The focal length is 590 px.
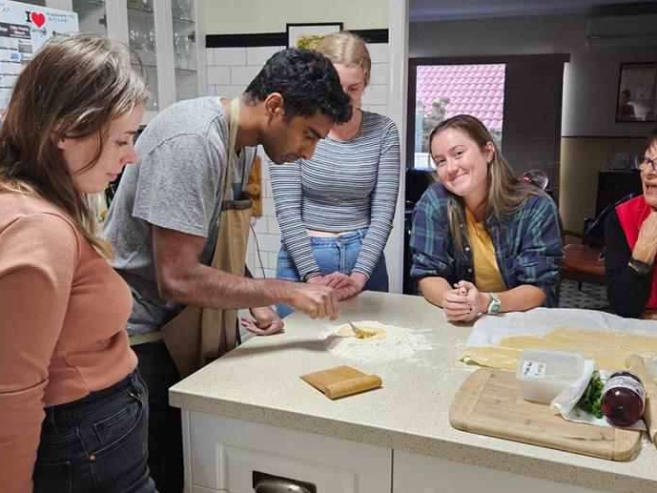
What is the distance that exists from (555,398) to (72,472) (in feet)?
2.65

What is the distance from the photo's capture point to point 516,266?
1709mm

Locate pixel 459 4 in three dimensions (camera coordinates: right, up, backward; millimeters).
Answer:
(1305, 2418, -5841)

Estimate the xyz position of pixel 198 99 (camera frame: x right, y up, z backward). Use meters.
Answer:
(-0.29, 0.33, -1.32)

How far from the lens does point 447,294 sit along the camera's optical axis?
5.13 ft

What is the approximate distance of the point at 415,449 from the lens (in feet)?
3.33

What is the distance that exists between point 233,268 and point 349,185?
76 cm

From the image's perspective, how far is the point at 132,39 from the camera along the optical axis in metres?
2.58

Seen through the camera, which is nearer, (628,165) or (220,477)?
(220,477)

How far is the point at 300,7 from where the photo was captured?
2.98 m

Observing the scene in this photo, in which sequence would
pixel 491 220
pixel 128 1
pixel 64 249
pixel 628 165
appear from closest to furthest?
pixel 64 249
pixel 491 220
pixel 128 1
pixel 628 165

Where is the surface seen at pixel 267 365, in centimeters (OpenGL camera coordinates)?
(-13, -26, -130)

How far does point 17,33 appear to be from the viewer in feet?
6.45

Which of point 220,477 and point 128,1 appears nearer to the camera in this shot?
point 220,477

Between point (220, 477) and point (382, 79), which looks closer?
point (220, 477)

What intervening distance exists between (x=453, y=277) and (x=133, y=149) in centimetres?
116

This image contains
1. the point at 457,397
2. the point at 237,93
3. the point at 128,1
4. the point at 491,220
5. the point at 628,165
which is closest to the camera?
the point at 457,397

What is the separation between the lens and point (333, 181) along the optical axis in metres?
2.01

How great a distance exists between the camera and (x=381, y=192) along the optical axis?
6.75 feet

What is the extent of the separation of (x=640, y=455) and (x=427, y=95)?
6829 mm

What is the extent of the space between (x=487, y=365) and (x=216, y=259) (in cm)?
64

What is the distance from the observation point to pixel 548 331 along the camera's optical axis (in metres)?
1.44

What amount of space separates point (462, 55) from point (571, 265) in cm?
369
